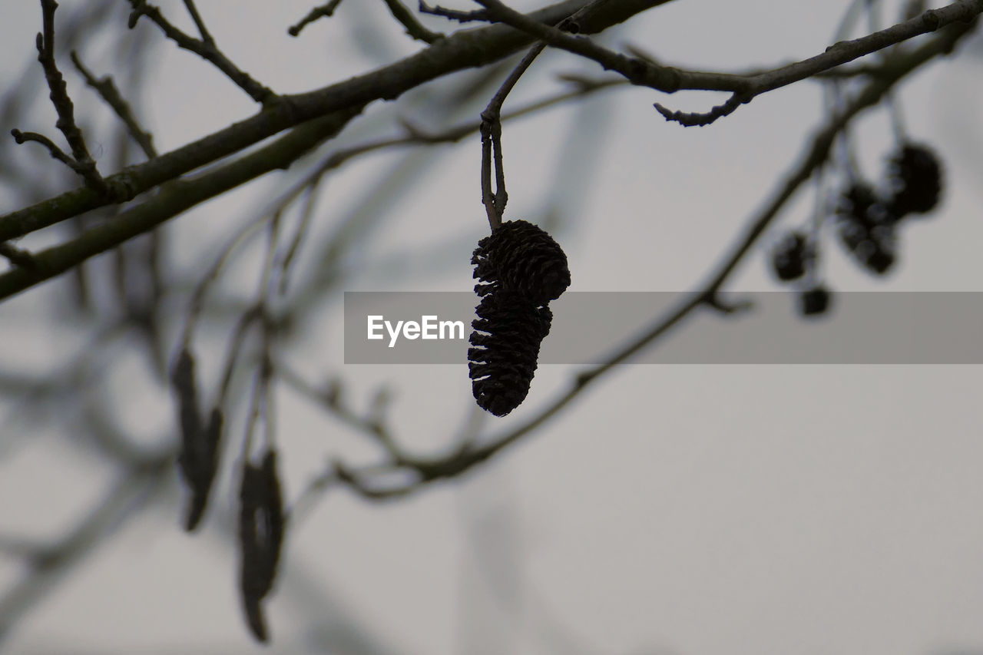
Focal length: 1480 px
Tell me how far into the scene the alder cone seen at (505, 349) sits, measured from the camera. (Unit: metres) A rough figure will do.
About 0.20 m.
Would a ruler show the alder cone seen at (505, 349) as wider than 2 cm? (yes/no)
No.
